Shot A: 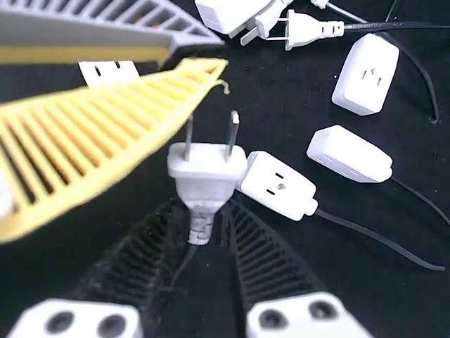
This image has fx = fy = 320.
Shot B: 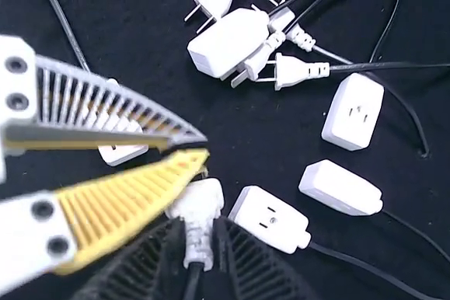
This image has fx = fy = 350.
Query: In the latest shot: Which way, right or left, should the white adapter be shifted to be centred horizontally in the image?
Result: Left
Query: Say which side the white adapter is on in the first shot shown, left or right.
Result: Right
